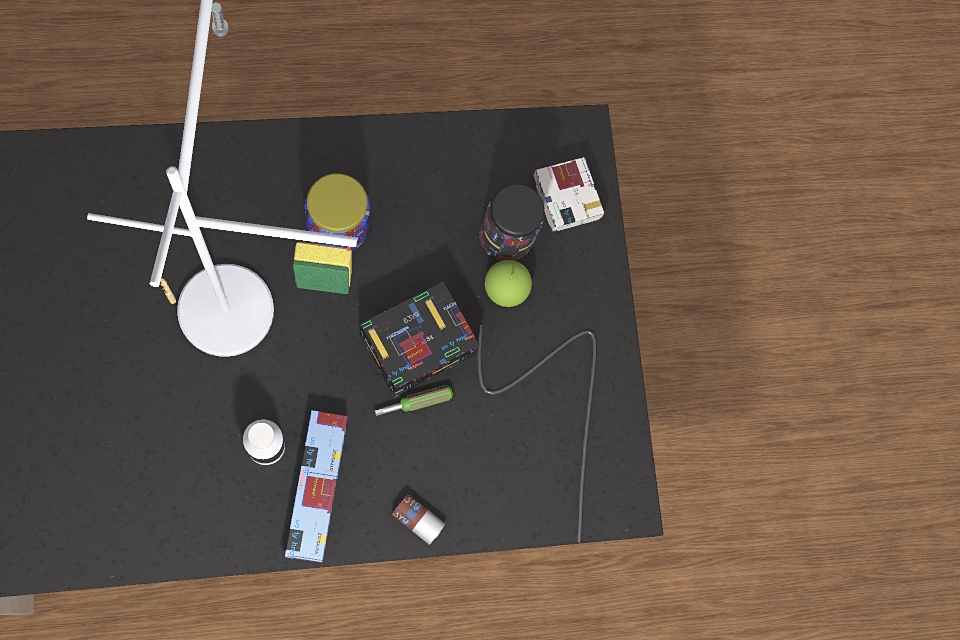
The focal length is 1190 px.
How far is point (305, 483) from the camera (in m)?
1.473
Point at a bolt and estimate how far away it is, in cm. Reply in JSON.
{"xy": [219, 21], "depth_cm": 115.3}
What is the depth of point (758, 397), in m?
2.232
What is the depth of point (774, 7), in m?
2.434
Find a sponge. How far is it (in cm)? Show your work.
Position in the image: (322, 267)
Edge pixels: (293, 264), (350, 271)
Span in pixels = √((350 - 293)² + (271 - 264)²) = 57 px
Real span ≈ 5.9 cm
Distance = focal length × real span / span in pixels = 1190 × 5.9 / 57 = 123.2 cm
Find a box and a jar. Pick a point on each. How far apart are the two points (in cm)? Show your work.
Box: at (568, 194), depth ≈ 161.3 cm
Jar: at (338, 208), depth ≈ 149.7 cm
Offset across the image ≈ 29.9 cm
Depth offset = 161.3 - 149.7 = 11.6 cm
Total distance = √(offset across the image² + depth offset²) = √(29.9² + 11.6²) = 32.1 cm
